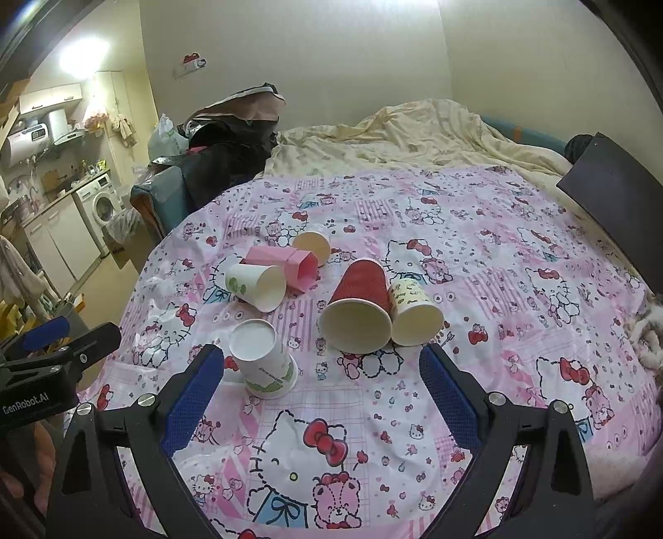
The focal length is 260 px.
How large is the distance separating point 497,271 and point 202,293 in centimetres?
52.3

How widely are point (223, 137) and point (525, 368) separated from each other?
4.370 ft

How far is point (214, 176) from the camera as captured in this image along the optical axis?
830 mm

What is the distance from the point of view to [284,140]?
1.372 meters

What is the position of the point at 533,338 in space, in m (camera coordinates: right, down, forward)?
(0.288, 0.084, 0.249)

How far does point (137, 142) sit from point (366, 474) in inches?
141.98

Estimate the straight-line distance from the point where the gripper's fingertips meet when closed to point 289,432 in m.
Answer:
0.170

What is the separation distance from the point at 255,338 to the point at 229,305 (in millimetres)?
178

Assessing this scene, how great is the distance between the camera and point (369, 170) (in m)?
0.886

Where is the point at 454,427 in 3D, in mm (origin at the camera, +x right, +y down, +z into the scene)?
(49, 55, 72)

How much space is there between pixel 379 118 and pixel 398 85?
0.420 metres

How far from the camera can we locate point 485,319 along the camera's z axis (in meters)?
0.296

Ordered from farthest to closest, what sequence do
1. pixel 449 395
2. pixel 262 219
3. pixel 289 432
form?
1. pixel 262 219
2. pixel 289 432
3. pixel 449 395

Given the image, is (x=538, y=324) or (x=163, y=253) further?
(x=163, y=253)

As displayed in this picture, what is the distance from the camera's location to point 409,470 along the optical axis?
7.06 inches

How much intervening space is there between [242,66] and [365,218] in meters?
1.497

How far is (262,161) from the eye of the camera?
44.97 inches

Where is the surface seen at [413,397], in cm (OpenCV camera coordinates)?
(10.4, 13.6, 25.0)

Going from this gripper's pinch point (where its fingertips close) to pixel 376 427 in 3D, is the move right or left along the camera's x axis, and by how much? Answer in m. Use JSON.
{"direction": "right", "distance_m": 0.056}

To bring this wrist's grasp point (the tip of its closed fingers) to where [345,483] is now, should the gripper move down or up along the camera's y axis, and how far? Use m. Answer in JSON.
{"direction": "down", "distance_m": 0.158}

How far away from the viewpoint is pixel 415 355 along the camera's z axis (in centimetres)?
29.5

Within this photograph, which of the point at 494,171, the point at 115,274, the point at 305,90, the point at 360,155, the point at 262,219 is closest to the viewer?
the point at 262,219

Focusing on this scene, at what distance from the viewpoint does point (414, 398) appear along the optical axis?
0.812ft

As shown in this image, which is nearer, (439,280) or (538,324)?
(538,324)

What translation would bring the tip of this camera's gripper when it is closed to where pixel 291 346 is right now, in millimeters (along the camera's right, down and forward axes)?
(-40, 57, 200)

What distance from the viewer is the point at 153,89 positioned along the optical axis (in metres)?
1.139

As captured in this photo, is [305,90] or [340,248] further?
[305,90]
